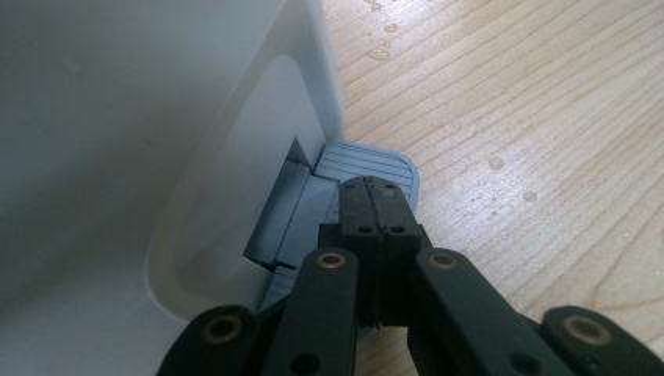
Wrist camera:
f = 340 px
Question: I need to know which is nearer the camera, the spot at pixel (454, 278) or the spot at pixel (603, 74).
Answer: the spot at pixel (454, 278)

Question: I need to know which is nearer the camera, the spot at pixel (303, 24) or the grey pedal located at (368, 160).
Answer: the spot at pixel (303, 24)

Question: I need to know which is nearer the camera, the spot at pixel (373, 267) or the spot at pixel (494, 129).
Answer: the spot at pixel (373, 267)

